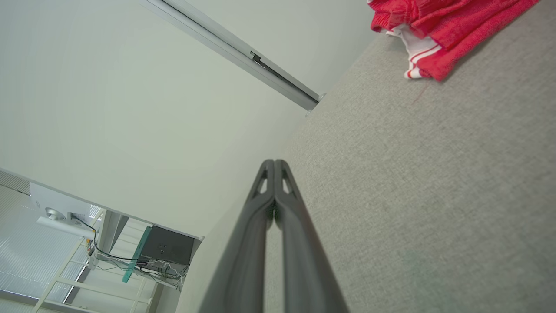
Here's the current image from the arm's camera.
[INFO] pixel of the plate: not in view
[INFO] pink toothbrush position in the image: no pink toothbrush visible
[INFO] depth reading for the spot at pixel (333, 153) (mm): 272
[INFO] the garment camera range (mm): 184
